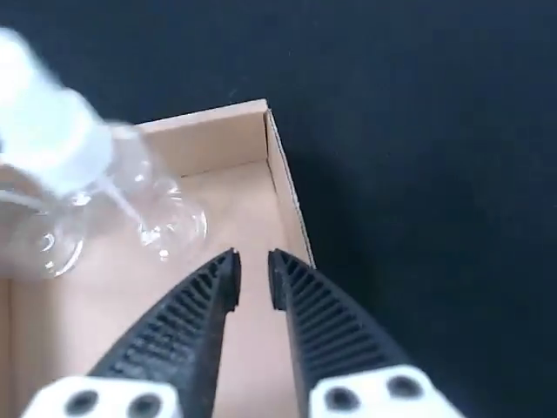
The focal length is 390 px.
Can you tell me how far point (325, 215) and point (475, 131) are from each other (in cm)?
9.8

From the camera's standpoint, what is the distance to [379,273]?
20.1 centimetres

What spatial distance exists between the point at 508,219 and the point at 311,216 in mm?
103

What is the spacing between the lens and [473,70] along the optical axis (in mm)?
234

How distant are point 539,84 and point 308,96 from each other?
0.140 m

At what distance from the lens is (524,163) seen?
219mm

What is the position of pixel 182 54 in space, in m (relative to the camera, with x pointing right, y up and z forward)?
(-0.055, 0.092, 0.242)

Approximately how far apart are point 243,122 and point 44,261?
0.129m

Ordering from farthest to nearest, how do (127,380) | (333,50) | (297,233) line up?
(333,50) → (297,233) → (127,380)

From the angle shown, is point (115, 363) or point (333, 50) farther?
point (333, 50)

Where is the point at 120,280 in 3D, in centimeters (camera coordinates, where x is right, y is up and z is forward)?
(-7.9, -4.0, 20.6)

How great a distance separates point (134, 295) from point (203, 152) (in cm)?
8.2

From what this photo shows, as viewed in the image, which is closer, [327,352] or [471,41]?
[327,352]

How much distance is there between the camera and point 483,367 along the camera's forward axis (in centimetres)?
18.8

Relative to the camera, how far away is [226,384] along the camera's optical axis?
7.51 inches

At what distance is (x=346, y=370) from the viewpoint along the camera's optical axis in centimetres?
8.4

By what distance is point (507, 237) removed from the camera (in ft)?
0.674

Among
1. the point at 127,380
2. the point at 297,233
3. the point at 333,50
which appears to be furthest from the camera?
the point at 333,50

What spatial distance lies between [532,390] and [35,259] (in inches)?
10.09

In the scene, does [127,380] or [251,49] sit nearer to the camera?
[127,380]

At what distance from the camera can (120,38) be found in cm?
24.7

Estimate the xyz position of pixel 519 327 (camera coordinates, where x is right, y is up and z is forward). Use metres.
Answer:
(0.120, -0.060, 0.193)

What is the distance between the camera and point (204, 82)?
0.236m
